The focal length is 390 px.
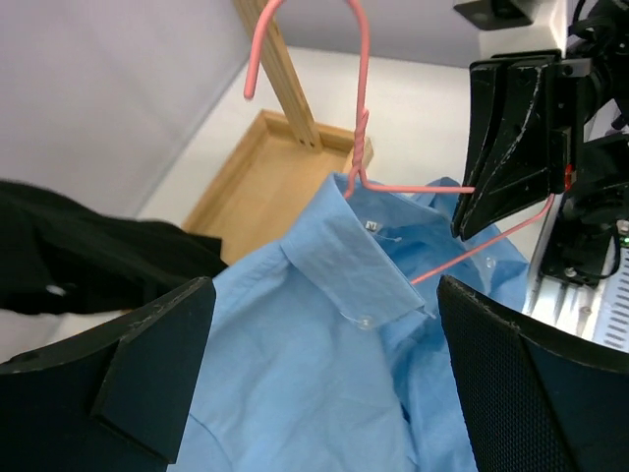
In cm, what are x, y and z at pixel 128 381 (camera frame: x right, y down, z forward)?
(-4.4, 3.3, 8.7)

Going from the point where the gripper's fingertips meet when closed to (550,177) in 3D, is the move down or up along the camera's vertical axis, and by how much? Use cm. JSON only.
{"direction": "up", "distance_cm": 6.3}

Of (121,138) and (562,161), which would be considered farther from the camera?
(121,138)

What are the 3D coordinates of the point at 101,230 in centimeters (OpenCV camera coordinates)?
(-19.9, -0.6, 34.9)

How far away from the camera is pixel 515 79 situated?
0.833ft

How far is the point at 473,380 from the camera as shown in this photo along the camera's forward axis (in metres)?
0.113

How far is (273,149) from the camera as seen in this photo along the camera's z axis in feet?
2.497

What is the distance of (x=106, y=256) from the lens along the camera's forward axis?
25.9 cm

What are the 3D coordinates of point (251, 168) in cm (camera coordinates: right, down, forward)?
(-13.4, -13.3, 75.5)

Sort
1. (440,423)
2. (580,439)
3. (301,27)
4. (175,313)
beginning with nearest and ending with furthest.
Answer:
(580,439)
(175,313)
(440,423)
(301,27)

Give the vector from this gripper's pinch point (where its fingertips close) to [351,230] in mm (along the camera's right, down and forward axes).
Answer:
(17, -23, 68)

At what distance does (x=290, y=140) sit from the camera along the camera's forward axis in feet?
2.484

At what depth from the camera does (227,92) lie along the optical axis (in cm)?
89.7

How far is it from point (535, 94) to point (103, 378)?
0.911 feet

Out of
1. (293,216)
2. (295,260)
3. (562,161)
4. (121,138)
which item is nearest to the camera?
(295,260)

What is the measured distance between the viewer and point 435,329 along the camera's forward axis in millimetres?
458

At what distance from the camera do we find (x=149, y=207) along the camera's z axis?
79.7 cm

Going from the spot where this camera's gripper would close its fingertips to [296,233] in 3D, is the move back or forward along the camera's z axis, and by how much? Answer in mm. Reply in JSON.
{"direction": "forward", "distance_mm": 75}

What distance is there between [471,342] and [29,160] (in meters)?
0.743

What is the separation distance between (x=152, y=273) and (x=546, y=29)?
1.011ft

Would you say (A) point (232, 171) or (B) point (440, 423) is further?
(A) point (232, 171)

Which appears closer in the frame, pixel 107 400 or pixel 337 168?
pixel 107 400

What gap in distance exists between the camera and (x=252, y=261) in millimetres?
236

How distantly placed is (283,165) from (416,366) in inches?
17.49

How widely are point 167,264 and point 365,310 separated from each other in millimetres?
215

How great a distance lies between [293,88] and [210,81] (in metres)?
0.390

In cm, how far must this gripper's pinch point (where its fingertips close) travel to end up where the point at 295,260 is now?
8.1
